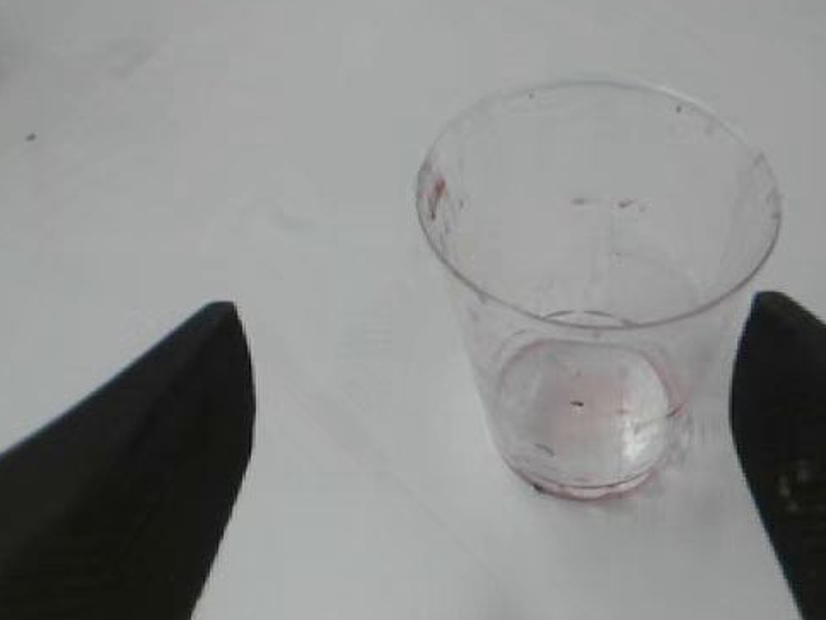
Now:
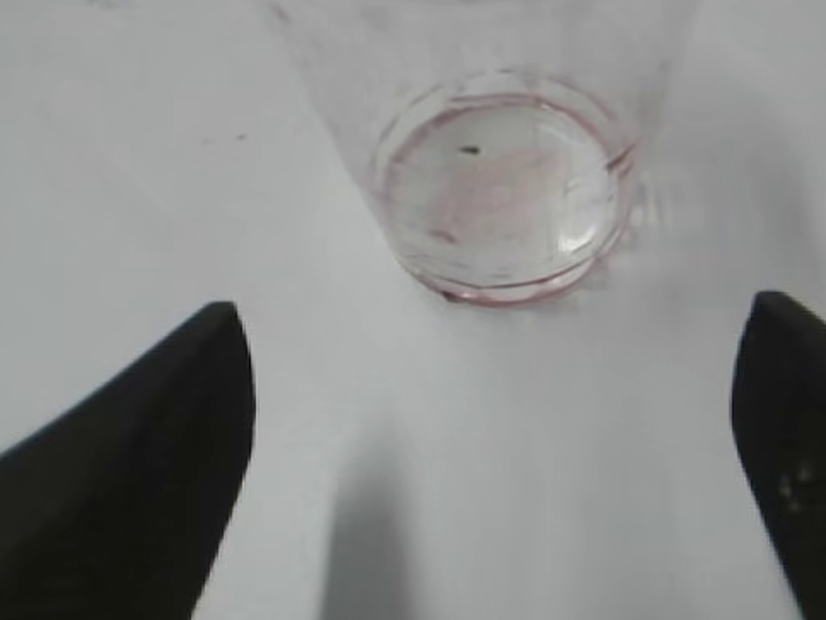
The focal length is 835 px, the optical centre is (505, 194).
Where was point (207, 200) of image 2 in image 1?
[364, 391]
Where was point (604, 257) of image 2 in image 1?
[659, 470]
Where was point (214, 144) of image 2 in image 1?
[370, 347]
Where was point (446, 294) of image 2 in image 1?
[536, 486]
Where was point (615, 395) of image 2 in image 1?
[661, 582]
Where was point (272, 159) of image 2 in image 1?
[412, 363]
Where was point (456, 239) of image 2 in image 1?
[554, 451]
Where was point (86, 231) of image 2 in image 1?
[276, 407]
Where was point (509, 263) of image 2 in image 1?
[589, 471]
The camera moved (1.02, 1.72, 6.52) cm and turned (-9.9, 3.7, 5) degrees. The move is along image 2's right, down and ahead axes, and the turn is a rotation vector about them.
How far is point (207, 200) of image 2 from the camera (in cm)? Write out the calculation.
Same point in image 1: (364, 391)
Lens distortion: small
With the camera's turn undone = (364, 391) rotated by (9.9, -3.7, -5) degrees = (324, 258)
Parallax in x = 324 - 207 = 117 px
Pixels from centre = 324 - 505 = -181 px
Depth = (focal length * move right - pixels from centre * move ahead) / parallax = (835 * 1.02 - (-181) * 6.52) / 117 = (851.7 - (-1180.12)) / 117 = 2031.82 / 117 = 17.4 cm
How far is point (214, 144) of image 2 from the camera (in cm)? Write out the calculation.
Same point in image 1: (370, 347)
Lens distortion: small
With the camera's turn undone = (370, 347) rotated by (9.9, -3.7, -5) degrees = (324, 216)
Parallax in x = 324 - 214 = 110 px
Pixels from centre = 324 - 505 = -181 px
Depth = (focal length * move right - pixels from centre * move ahead) / parallax = (835 * 1.02 - (-181) * 6.52) / 110 = (851.7 - (-1180.12)) / 110 = 2031.82 / 110 = 18.5 cm
